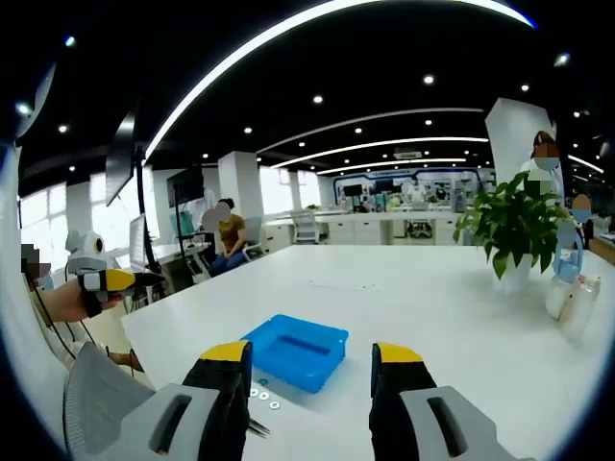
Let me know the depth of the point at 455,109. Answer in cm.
Depth: 231.3 cm.
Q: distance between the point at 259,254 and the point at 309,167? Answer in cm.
About 388.6 cm.
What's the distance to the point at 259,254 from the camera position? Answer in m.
I'd say 2.429 m.
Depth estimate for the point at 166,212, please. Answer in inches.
Somewhere near 143.8 in.
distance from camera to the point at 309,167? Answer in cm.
Somewhere near 549.3 cm.
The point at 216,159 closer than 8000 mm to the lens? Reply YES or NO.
YES
